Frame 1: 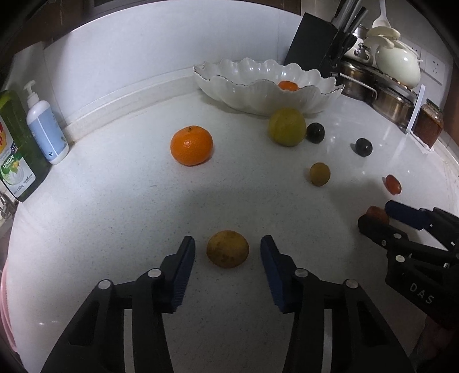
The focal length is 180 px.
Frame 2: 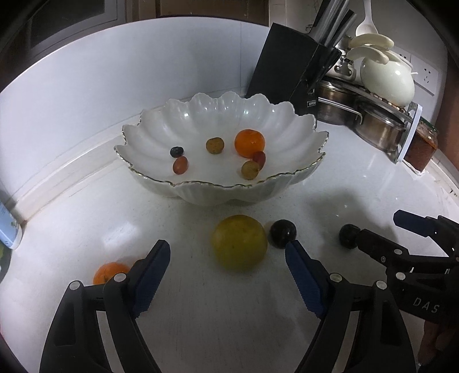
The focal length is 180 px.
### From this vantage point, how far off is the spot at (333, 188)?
22.4 cm

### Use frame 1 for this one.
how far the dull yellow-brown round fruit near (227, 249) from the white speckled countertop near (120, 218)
11.0 cm

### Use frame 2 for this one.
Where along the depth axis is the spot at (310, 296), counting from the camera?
7.0 cm

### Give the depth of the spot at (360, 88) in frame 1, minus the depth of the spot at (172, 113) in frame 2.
6.8 cm

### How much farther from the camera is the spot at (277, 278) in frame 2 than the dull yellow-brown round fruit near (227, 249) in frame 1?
3.6 cm

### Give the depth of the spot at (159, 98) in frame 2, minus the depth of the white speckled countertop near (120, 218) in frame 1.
14.0 cm

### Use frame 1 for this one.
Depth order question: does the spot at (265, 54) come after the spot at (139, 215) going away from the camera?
yes

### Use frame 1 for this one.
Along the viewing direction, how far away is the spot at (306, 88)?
17.5 cm

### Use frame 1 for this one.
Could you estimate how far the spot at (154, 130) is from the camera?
24.9 cm

